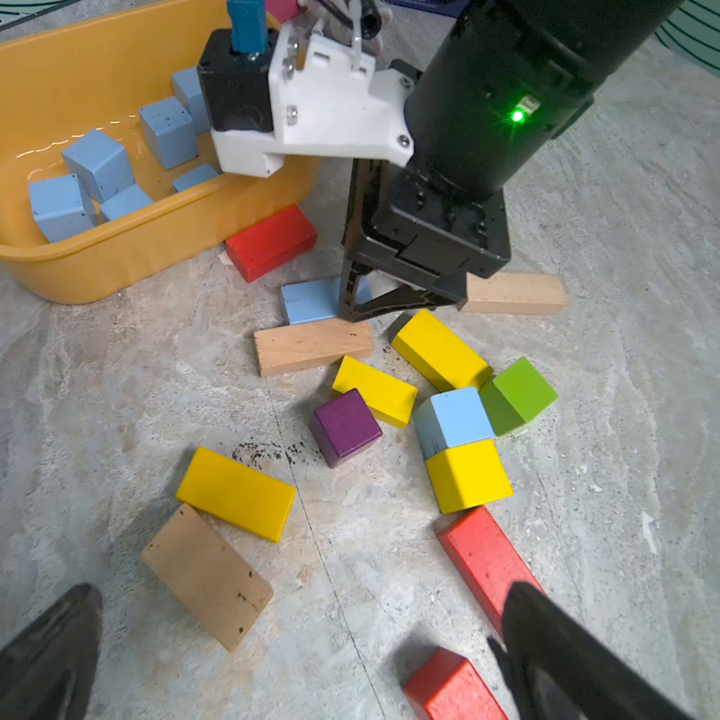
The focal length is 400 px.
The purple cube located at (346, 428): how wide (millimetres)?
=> It measures about 34 millimetres.
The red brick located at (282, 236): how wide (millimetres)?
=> It measures about 34 millimetres.
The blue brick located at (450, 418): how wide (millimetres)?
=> It measures about 40 millimetres.
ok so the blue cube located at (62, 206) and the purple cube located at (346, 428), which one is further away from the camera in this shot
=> The farther one is the blue cube.
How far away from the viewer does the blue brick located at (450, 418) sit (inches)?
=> Around 9.0 inches.
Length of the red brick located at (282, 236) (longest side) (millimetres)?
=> Looks like 63 millimetres.
